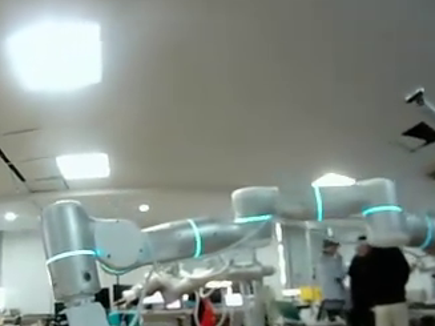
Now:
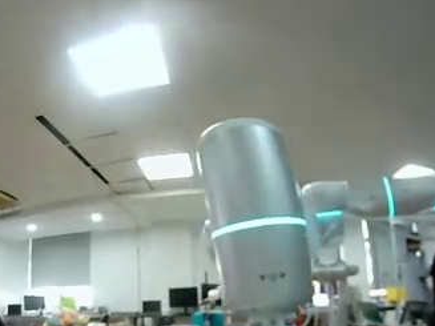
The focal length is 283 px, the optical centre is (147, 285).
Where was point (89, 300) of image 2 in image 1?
[1, 302]
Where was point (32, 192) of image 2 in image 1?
out of view
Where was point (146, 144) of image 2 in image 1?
[67, 142]
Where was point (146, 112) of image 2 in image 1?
[73, 109]
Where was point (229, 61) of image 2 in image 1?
[164, 65]
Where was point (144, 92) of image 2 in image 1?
[74, 89]
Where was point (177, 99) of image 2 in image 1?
[105, 98]
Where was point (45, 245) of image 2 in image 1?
out of view
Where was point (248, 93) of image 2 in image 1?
[177, 98]
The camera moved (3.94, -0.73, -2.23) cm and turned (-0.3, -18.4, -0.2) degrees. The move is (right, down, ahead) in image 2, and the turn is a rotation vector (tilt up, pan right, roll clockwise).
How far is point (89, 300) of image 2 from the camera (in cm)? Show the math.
In image 1: (1, 302)
Lens distortion: too large to triangulate
Depth ~ 553.1 cm
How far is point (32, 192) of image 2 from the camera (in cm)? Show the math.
In image 1: out of view, so can't triangulate
Depth ~ 372.9 cm
